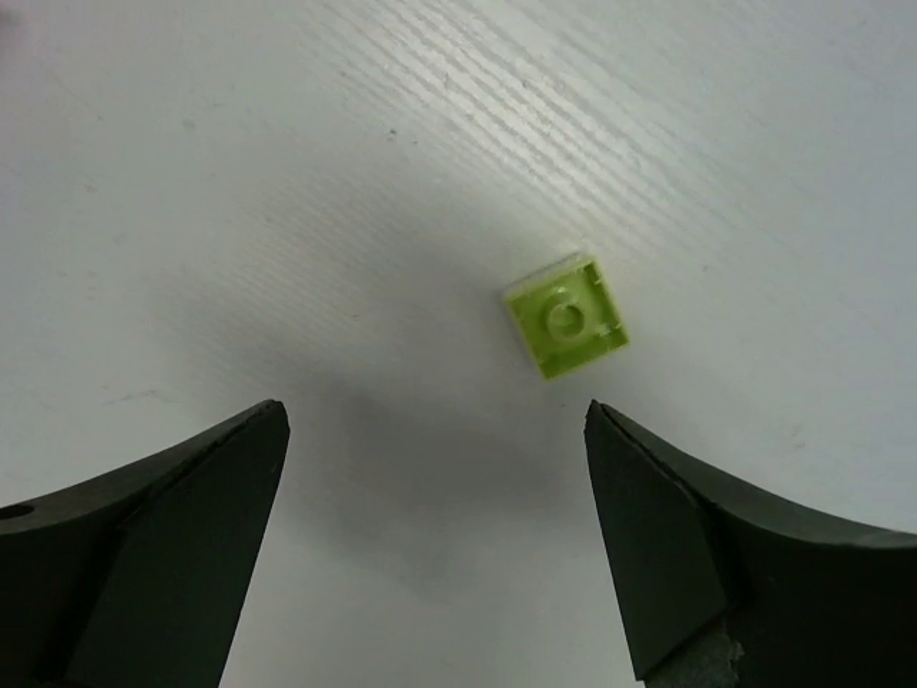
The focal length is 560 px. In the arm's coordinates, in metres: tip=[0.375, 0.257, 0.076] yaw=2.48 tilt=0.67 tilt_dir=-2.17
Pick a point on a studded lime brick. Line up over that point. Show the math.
Studded lime brick: at (562, 307)
Where the gripper would land: (449, 361)
Offset right in the picture: about 0.037 m
Offset up in the picture: about 0.024 m
Picture right, in the arm's axes = (cos(yaw), sin(yaw)) = (cos(2.48), sin(2.48)) = (-0.789, 0.614)
Picture up, in the arm's axes = (-sin(yaw), cos(yaw)) = (-0.614, -0.789)
Move = offset right * picture right + offset up * picture up = 0.037 * (-0.789, 0.614) + 0.024 * (-0.614, -0.789) = (-0.044, 0.004) m
Goal = tip + move = (0.375, 0.257) + (-0.044, 0.004) = (0.331, 0.261) m
Length of the move = sqrt((-0.044)^2 + 0.004^2) = 0.044 m
Lined up to begin with (within 0.02 m)? 0.044 >= 0.02, so no
